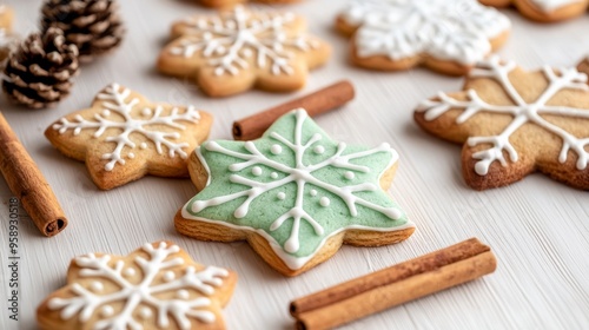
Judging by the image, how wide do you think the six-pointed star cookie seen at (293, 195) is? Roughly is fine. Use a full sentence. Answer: A grasp on the six-pointed star cookie seen at (293, 195) requires a jaw opening of about 3 inches.
